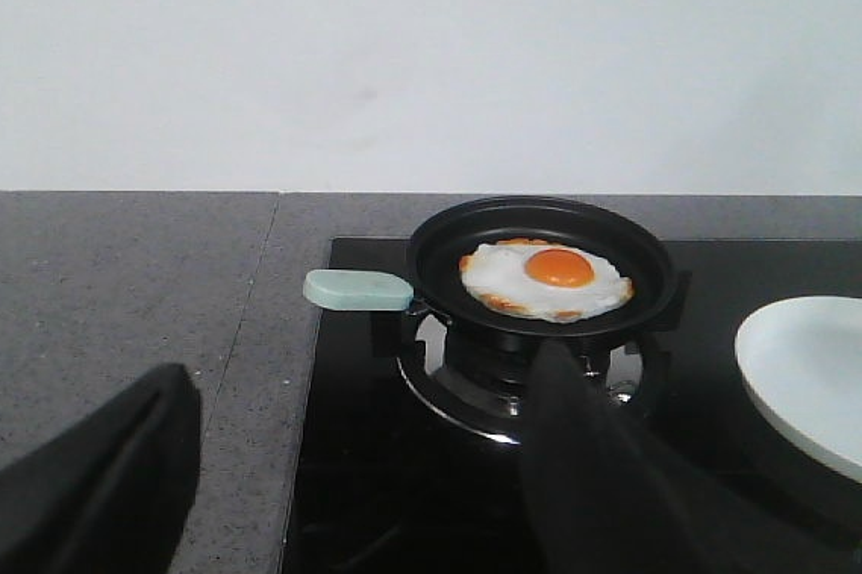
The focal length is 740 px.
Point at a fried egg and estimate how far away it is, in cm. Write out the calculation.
Pixel: (523, 277)
Endpoints: (460, 268), (632, 293)
Size in the image = √((632 − 460)² + (293 − 268)²) = 174 px
True size ≈ 10.7 cm
Depth = focal length × true size / size in the image = 740 × 10.7 / 174 = 45.5 cm
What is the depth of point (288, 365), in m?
0.523
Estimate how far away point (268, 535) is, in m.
0.401
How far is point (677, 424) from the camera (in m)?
0.464
